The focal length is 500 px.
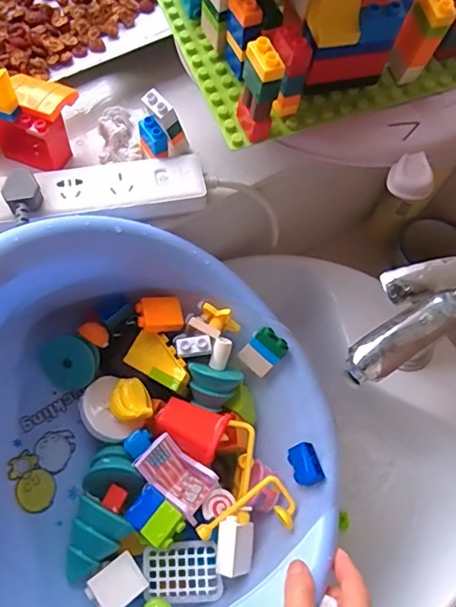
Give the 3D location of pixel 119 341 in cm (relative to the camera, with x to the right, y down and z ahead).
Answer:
(-10.9, 3.7, 48.2)

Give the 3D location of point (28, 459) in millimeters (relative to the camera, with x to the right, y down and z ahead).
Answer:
(-173, 135, 416)

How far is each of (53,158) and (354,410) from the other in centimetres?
43.3

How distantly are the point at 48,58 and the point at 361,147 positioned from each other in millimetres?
367

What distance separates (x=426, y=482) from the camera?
1.799ft

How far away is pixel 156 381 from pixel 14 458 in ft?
0.455

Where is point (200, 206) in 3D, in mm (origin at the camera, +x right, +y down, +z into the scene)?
(-28, -93, 476)

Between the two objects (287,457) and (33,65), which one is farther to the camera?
(33,65)

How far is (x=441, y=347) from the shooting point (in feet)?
1.857

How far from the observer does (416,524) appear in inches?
20.70

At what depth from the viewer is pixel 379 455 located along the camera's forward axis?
1.918ft

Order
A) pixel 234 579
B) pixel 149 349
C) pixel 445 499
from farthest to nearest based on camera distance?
pixel 445 499, pixel 149 349, pixel 234 579

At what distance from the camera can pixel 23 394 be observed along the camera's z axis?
0.434 metres

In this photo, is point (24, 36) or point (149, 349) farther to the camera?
point (24, 36)

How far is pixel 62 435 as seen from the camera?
44.0cm

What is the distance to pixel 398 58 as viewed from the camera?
43.2cm

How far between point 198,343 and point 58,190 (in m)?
0.193

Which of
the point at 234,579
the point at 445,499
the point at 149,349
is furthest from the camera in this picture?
the point at 445,499

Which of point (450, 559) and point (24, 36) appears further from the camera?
point (24, 36)

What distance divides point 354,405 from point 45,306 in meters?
0.363

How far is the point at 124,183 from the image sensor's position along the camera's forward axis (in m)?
0.458

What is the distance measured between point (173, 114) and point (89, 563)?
396 millimetres

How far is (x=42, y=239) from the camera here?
379 millimetres
